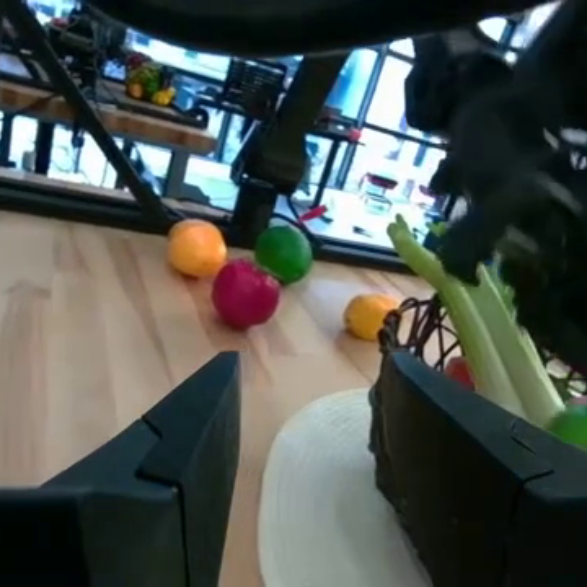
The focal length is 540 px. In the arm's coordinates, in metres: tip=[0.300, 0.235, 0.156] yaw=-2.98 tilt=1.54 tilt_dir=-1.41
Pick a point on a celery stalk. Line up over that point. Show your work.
Celery stalk: pixel (488, 367)
Spot straight below the gripper: below the image
Gap right in the image ≈ 0.157 m
Gap up in the image ≈ 0.213 m
Image right, in the arm's axes = (cos(yaw), sin(yaw)) = (cos(-2.98), sin(-2.98)) = (-0.987, -0.161)
Image up, in the arm's axes = (-sin(yaw), cos(yaw)) = (0.161, -0.987)
Move = gap right × image right + gap up × image up = 0.157 × (-0.987, -0.161) + 0.213 × (0.161, -0.987) = (-0.121, -0.236) m
Goal = tip + move = (0.300, 0.235) + (-0.121, -0.236) = (0.179, -0.001) m
Distance to move = √((-0.121)² + (-0.236)²) = 0.265 m
Lined up to begin with (within 0.02 m)? 0.265 ≥ 0.02, so no
